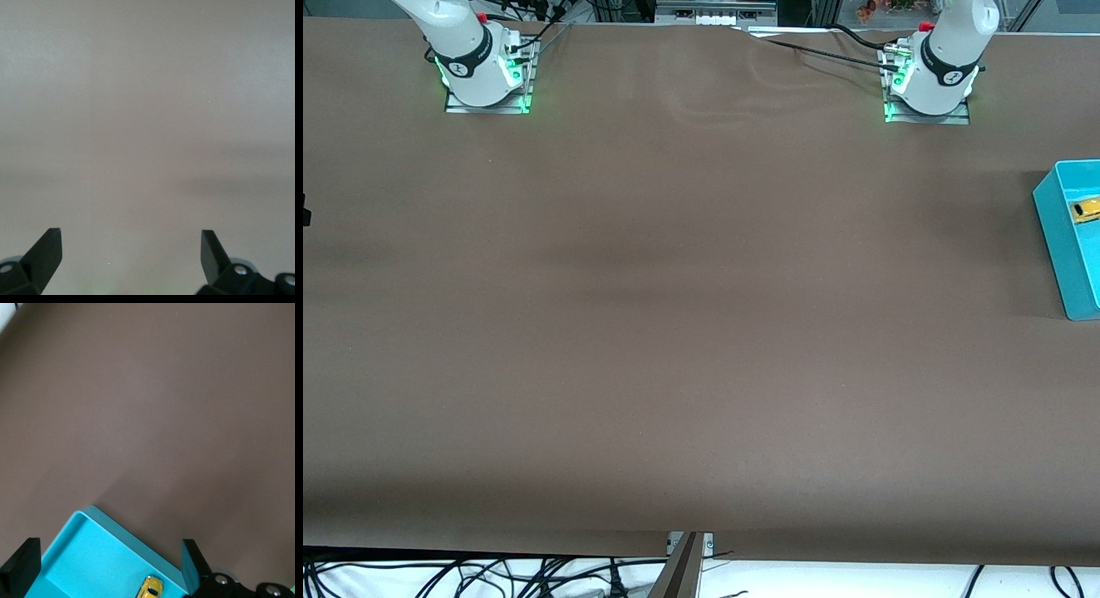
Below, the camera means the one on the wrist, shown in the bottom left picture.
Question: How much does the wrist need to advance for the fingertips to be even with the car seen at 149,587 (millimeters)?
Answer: Close to 334 millimeters.

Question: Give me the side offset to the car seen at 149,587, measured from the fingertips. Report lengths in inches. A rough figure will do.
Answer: For the car seen at 149,587: 2 inches to the right.

